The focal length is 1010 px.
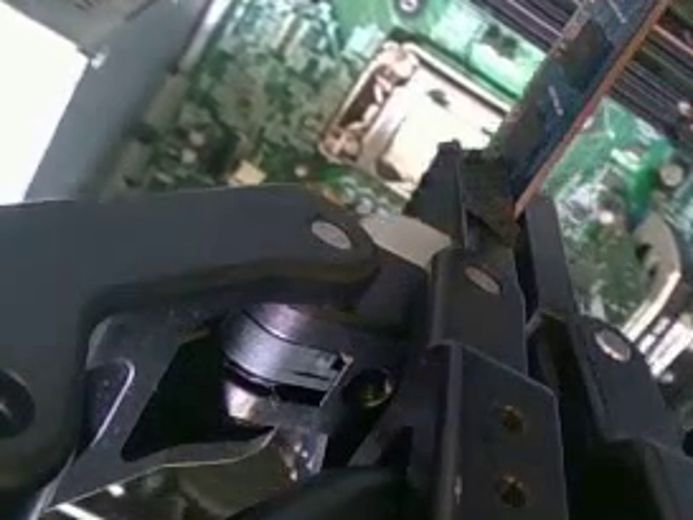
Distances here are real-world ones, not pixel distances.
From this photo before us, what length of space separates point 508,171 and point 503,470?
81 mm

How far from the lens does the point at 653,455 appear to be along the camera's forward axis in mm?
95

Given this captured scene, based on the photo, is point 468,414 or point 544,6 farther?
point 544,6

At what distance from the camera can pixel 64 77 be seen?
22.1 centimetres

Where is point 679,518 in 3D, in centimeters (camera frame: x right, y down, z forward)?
(2.9, 2.3, 8.5)

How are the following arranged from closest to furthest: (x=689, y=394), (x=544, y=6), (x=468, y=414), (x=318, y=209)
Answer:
(x=468, y=414) → (x=318, y=209) → (x=544, y=6) → (x=689, y=394)

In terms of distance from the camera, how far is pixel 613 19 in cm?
14.9

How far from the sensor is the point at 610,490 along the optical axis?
0.097 meters

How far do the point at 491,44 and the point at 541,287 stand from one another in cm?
22.5

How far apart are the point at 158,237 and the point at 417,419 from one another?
0.098 feet

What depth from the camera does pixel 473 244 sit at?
136 millimetres

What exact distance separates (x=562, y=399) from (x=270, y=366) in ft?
0.113

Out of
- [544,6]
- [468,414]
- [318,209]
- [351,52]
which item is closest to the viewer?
[468,414]

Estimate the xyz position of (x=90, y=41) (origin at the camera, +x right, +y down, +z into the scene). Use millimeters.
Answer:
(-55, -47, 225)

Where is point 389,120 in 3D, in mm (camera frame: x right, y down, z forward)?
(16, -50, 361)

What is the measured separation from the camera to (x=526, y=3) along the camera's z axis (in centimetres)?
33.3

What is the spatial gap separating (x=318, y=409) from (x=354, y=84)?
10.25 inches

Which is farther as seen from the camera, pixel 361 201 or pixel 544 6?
pixel 361 201

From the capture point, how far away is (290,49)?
35.9 cm

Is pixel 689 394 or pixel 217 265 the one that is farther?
pixel 689 394

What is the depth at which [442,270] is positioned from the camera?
0.402ft

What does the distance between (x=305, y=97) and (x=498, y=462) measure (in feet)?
0.968

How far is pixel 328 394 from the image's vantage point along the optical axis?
11.4 centimetres
